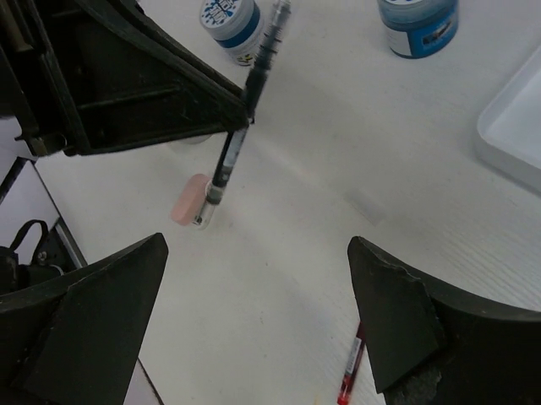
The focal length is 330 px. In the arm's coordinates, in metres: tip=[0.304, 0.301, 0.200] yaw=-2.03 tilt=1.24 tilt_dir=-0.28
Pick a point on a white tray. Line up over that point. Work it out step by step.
White tray: at (513, 107)
Where the gripper would land: (357, 279)
Error right in the image ≈ 0.141 m
Error up in the image ≈ 0.131 m
Image right, in the arm's axes = (cos(yaw), sin(yaw)) = (cos(-2.03), sin(-2.03)) = (-0.443, -0.896)
Image up, in the arm's axes = (-sin(yaw), cos(yaw)) = (0.896, -0.443)
Move = error right × image right + error up × image up = 0.141 × (-0.443, -0.896) + 0.131 × (0.896, -0.443) = (0.055, -0.184) m
Goal = tip + move = (0.304, 0.301) + (0.055, -0.184) = (0.359, 0.117) m
Distance to move = √(0.055² + (-0.184)²) = 0.192 m
Lined up already (within 0.02 m)? 0.192 ≥ 0.02, so no
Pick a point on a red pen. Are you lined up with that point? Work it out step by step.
Red pen: at (356, 354)
Where the gripper would land: (357, 279)
Error right in the image ≈ -0.006 m
Error up in the image ≈ -0.063 m
Image right, in the arm's axes = (cos(yaw), sin(yaw)) = (cos(-2.03), sin(-2.03)) = (-0.443, -0.896)
Image up, in the arm's axes = (-sin(yaw), cos(yaw)) = (0.896, -0.443)
Move = error right × image right + error up × image up = -0.006 × (-0.443, -0.896) + (-0.063) × (0.896, -0.443) = (-0.054, 0.033) m
Goal = tip + move = (0.304, 0.301) + (-0.054, 0.033) = (0.250, 0.334) m
Distance to move = √((-0.054)² + 0.033²) = 0.063 m
Lined up (within 0.02 m)? 0.063 ≥ 0.02, so no
